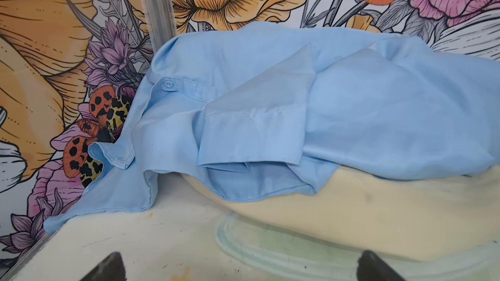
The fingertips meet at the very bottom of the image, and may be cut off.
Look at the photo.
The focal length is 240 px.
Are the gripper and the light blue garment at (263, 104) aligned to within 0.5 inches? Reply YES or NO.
NO.
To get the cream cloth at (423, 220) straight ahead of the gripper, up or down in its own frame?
down
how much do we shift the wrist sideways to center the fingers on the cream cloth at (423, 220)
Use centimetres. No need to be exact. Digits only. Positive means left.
-15
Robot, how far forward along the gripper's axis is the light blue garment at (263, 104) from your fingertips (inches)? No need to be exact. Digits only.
6
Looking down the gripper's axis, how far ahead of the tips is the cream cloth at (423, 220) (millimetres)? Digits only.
85
